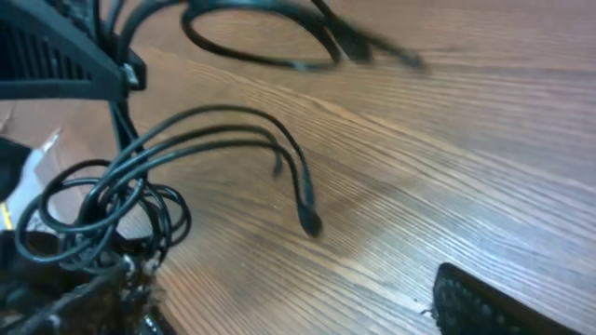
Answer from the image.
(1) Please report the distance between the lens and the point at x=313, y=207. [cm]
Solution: Roughly 36.8 cm
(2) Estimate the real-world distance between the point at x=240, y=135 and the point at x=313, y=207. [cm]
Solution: Roughly 18.1 cm
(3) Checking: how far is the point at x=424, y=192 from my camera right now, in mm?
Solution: Roughly 316 mm
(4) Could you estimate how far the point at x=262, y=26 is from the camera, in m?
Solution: Roughly 0.563 m
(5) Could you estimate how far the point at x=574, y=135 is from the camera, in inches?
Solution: Roughly 10.8 in
